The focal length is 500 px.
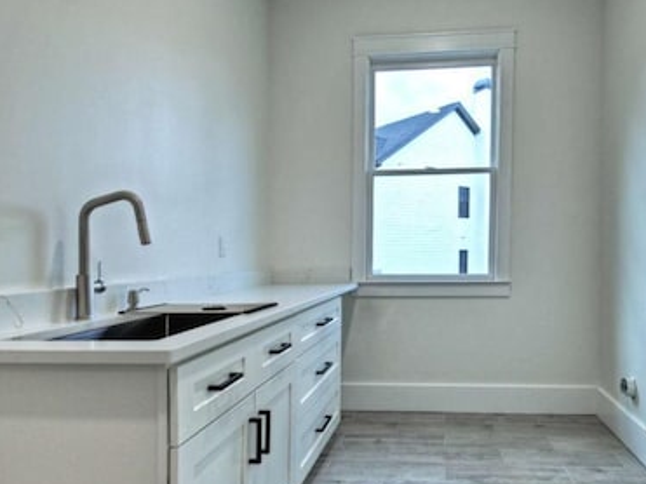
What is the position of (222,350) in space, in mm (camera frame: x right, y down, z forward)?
(-254, 288, 1358)

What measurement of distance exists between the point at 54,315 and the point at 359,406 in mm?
2145

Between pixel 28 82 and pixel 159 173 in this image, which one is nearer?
pixel 28 82

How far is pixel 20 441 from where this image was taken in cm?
118

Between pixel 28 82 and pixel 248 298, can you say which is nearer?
pixel 28 82

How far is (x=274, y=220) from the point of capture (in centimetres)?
353

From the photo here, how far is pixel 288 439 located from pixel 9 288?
3.37ft

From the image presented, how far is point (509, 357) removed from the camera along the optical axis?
3.11m

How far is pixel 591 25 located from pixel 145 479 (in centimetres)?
341

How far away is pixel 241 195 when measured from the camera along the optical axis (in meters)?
3.10

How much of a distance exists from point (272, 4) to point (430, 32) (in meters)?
1.09

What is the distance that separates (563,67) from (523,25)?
37cm

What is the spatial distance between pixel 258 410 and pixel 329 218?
6.49 feet

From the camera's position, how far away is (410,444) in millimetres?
2663

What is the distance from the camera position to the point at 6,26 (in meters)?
1.54

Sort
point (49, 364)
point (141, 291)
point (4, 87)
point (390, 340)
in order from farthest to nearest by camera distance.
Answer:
point (390, 340)
point (141, 291)
point (4, 87)
point (49, 364)

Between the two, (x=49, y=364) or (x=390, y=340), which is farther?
(x=390, y=340)

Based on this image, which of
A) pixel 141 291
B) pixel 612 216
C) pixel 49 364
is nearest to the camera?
pixel 49 364

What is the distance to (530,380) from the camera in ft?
10.1

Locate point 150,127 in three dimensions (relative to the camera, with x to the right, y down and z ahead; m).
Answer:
(-0.68, -0.46, 2.22)

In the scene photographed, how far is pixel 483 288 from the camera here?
3.16 meters

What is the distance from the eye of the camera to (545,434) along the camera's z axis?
2.70 metres

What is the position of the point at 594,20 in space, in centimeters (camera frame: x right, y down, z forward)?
(174, -141, 304)
